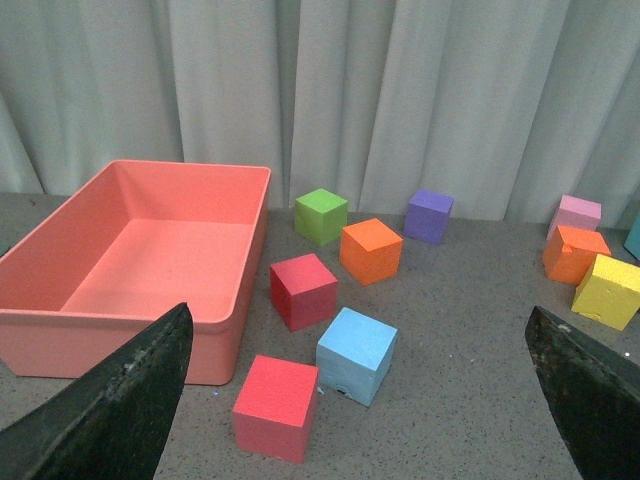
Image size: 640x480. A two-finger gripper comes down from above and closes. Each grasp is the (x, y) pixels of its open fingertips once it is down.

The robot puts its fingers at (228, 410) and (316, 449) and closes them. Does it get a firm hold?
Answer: Yes

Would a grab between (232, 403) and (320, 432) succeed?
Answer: Yes

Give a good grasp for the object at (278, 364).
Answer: [[230, 415], [322, 410]]

